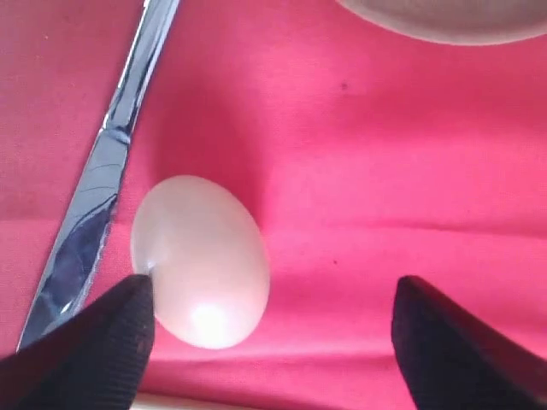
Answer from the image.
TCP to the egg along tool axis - 1 cm
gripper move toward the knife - left 6 cm, up 2 cm, forward 4 cm
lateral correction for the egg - left 2 cm
